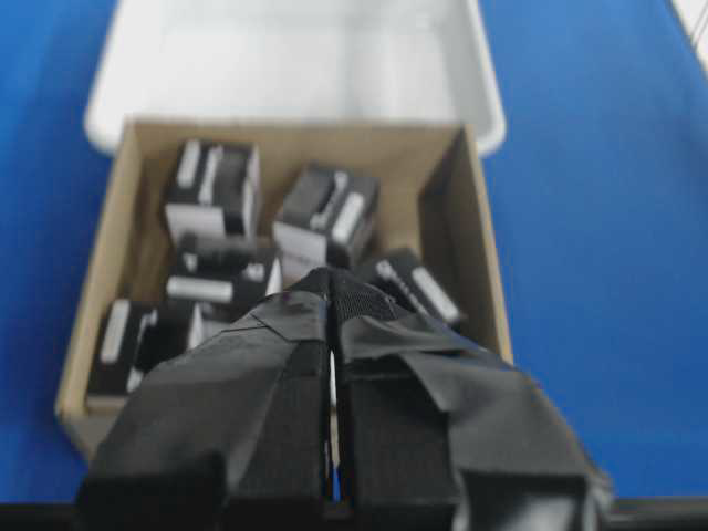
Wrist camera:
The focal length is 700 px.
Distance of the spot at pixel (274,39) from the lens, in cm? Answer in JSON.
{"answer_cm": 57.8}

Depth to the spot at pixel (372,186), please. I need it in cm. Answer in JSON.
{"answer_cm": 42.0}

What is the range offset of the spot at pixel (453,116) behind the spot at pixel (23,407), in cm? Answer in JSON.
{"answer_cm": 15.0}

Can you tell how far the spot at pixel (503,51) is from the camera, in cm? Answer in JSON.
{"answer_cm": 57.3}

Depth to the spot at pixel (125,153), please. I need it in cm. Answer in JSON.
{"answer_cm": 41.7}

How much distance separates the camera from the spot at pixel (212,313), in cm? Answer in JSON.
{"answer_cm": 37.6}

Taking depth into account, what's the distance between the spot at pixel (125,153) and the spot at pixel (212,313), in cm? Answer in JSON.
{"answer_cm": 11.7}

